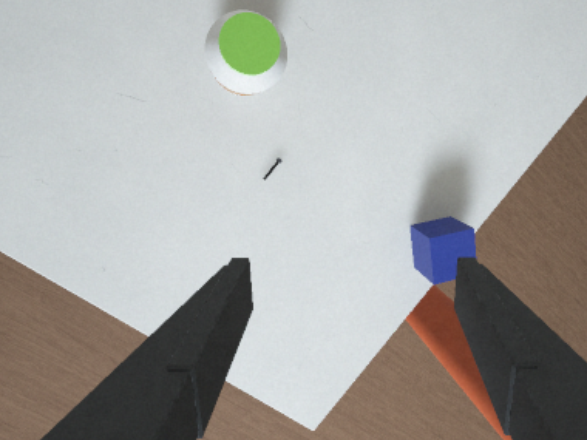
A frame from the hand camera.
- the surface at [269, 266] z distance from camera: 38.4 cm
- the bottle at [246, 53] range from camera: 21.8 cm
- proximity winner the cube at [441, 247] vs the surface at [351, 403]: The cube at [441, 247]
